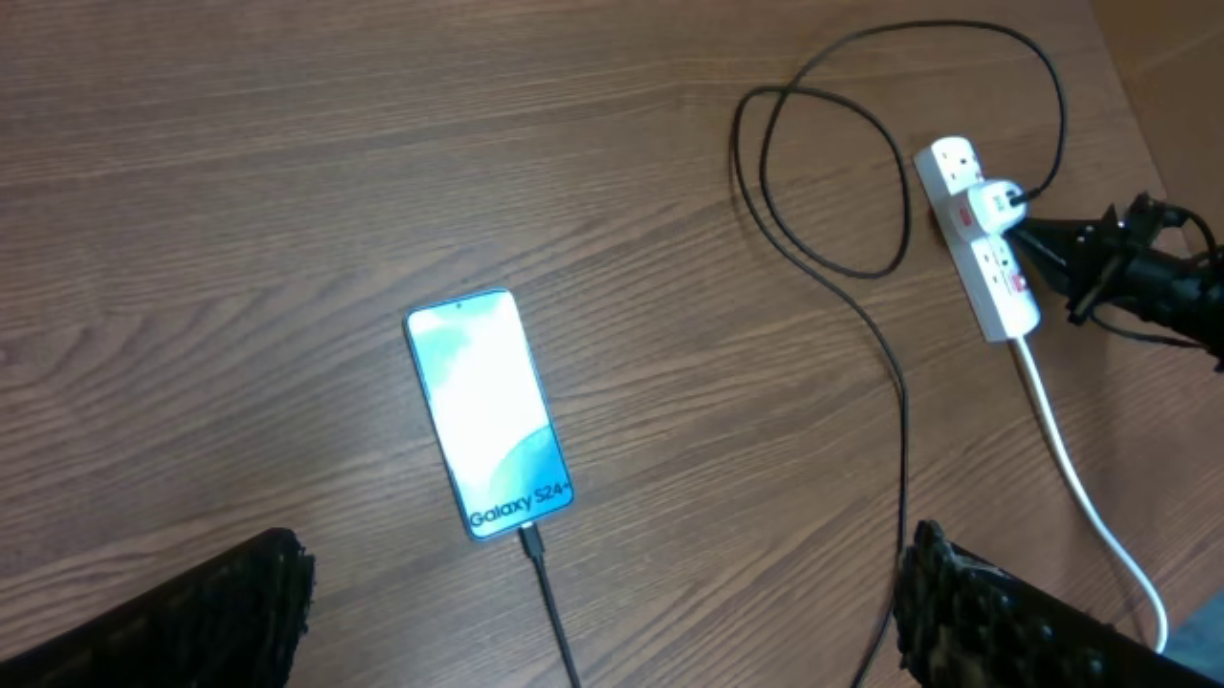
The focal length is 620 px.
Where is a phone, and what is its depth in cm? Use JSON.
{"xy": [482, 388], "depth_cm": 41.9}
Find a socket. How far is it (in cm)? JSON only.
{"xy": [949, 169], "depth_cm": 60.3}
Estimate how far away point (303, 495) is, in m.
0.376
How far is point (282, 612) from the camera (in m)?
0.089
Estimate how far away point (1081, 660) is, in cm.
6.2
